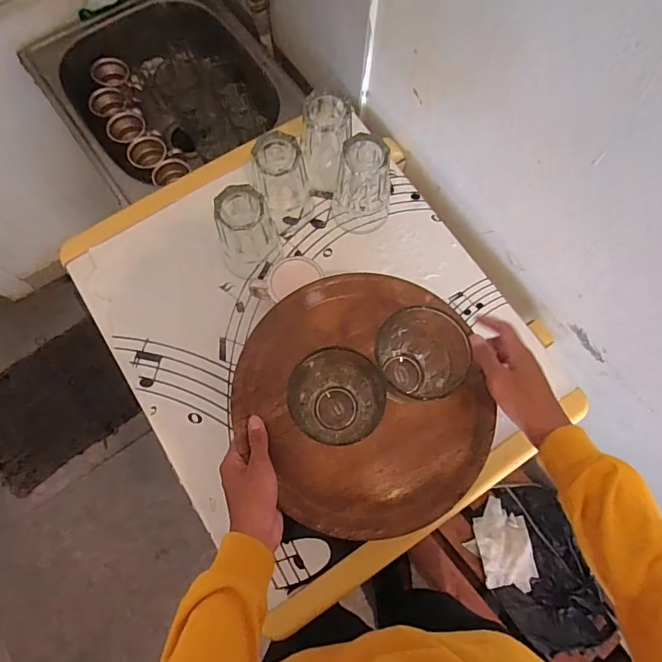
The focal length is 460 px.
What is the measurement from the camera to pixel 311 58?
0.855 metres

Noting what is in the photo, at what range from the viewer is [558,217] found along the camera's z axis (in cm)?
57.1

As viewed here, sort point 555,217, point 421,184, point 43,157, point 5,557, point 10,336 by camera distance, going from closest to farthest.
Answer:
point 555,217, point 421,184, point 43,157, point 5,557, point 10,336

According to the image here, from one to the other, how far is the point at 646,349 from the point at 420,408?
0.996ft

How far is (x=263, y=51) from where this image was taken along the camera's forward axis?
2.954ft

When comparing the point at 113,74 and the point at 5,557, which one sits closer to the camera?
the point at 113,74

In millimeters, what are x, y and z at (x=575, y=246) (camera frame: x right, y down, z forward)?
(306, -106, 576)

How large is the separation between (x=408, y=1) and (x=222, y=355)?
517 millimetres

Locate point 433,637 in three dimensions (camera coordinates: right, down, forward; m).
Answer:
(0.109, 0.326, 0.488)

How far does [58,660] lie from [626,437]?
146.5cm

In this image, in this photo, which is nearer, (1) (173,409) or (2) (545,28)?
(2) (545,28)

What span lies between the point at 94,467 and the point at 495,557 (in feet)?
3.702

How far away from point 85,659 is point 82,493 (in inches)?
16.61

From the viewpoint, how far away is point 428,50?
0.598 m

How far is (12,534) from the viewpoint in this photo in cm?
132.7

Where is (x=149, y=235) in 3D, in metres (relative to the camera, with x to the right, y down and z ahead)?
(-0.270, -0.142, 0.683)

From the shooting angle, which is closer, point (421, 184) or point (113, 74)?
point (421, 184)

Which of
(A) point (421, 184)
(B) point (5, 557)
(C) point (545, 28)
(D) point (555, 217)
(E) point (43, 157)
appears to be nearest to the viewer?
(C) point (545, 28)

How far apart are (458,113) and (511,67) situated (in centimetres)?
10.9

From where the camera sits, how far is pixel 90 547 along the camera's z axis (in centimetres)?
130.6

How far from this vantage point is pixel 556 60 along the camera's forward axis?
46.3 centimetres

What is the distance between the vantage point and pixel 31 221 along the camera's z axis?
131.3cm

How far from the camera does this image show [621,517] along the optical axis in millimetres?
374
